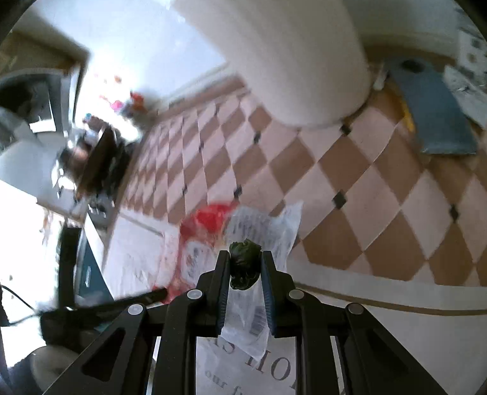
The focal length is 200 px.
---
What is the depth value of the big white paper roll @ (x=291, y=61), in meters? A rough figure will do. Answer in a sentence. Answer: The distance from the camera to the big white paper roll @ (x=291, y=61) is 0.14 meters.
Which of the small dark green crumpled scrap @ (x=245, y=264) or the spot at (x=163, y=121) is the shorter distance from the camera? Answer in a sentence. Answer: Comparing the small dark green crumpled scrap @ (x=245, y=264) with the spot at (x=163, y=121), the nearer to the camera is the small dark green crumpled scrap @ (x=245, y=264).
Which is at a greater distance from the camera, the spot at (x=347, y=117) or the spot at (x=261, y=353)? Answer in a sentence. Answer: Between the spot at (x=347, y=117) and the spot at (x=261, y=353), the more distant from the lens is the spot at (x=347, y=117).
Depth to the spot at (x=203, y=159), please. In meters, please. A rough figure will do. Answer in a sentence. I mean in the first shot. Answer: The spot at (x=203, y=159) appears at a camera distance of 0.29 meters.
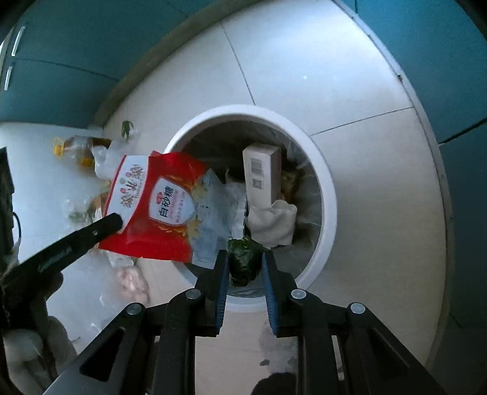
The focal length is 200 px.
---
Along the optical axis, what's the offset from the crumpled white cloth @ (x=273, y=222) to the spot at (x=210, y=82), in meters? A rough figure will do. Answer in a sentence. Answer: In this image, the spot at (x=210, y=82) is behind the crumpled white cloth @ (x=273, y=222) by roughly 0.20 meters.
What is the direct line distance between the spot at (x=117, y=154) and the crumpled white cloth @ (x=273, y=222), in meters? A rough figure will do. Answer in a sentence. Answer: The distance from the spot at (x=117, y=154) to the crumpled white cloth @ (x=273, y=222) is 0.67 meters.
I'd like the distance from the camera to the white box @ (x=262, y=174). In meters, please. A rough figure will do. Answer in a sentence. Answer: The camera is separated from the white box @ (x=262, y=174) by 0.23 meters.
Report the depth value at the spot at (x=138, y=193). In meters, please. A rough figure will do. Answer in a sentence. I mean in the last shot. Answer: The spot at (x=138, y=193) sits 0.19 meters from the camera.
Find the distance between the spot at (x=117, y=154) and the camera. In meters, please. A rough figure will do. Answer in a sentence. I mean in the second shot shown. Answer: Along the camera's viewing axis, the spot at (x=117, y=154) is 0.62 meters out.
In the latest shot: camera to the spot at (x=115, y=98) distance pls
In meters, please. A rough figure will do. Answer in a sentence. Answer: The estimated depth of the spot at (x=115, y=98) from the camera is 0.71 meters.
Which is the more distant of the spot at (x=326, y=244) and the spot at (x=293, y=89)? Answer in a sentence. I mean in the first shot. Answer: Between the spot at (x=326, y=244) and the spot at (x=293, y=89), the more distant from the lens is the spot at (x=293, y=89).
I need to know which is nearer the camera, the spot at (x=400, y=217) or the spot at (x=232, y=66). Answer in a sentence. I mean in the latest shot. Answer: Of the spot at (x=400, y=217) and the spot at (x=232, y=66), nearest the camera position is the spot at (x=400, y=217).
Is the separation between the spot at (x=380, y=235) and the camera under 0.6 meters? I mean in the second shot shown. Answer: yes
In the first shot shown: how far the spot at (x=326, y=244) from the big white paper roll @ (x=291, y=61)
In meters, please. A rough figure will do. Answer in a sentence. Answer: The vector from the spot at (x=326, y=244) to the big white paper roll @ (x=291, y=61) has a length of 0.16 meters.
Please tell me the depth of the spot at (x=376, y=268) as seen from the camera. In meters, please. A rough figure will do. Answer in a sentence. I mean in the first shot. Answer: Looking through the camera, the spot at (x=376, y=268) is about 0.11 meters away.
